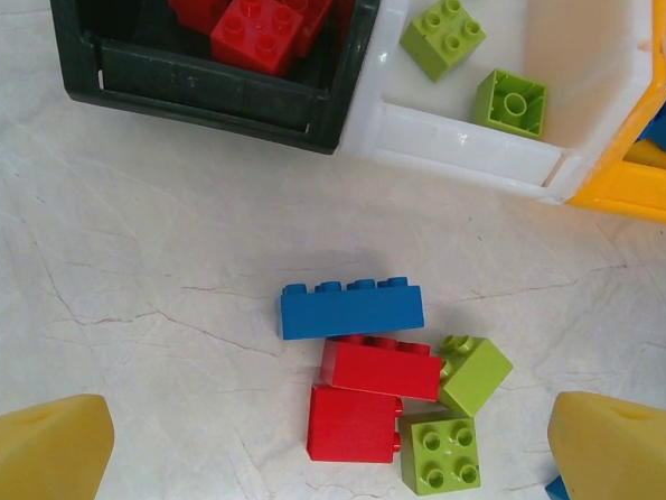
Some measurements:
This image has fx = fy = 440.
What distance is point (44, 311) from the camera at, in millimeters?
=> 195 mm
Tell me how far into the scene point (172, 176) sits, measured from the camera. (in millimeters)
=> 217 mm
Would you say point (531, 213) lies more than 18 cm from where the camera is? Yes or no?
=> Yes
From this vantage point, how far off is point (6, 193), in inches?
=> 7.9 in
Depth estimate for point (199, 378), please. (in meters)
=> 0.203 m
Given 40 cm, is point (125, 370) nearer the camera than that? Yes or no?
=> Yes
